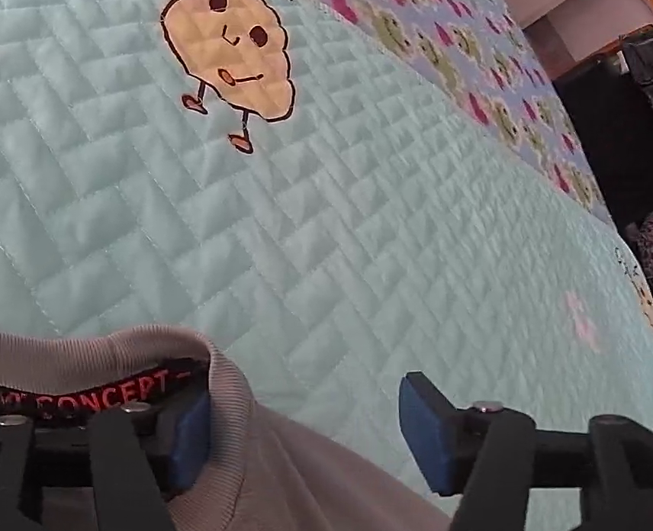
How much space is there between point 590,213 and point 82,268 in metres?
0.60

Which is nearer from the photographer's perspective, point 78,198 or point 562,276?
point 78,198

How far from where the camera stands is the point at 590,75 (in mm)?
1285

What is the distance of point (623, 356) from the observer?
18.10 inches

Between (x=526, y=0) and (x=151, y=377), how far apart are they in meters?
2.43

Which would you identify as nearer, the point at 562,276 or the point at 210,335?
the point at 210,335

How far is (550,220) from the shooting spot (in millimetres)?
469

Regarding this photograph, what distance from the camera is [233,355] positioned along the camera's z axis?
0.17 metres

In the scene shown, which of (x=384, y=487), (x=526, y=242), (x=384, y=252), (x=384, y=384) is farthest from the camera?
(x=526, y=242)

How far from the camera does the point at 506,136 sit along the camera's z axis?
51.4 centimetres

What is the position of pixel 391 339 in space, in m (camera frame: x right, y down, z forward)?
(0.026, 0.030, 0.228)

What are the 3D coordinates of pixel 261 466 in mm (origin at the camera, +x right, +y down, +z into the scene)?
(-18, 55, 149)

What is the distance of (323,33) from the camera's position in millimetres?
310

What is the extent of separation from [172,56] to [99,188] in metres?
0.08

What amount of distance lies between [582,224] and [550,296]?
20.1 centimetres

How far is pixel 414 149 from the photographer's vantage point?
328 millimetres

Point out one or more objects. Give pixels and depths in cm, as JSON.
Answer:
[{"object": "bed", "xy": [13, 50], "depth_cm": 15.0}, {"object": "collar", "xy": [136, 348], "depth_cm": 13.9}]

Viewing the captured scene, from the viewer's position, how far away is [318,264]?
0.21 m
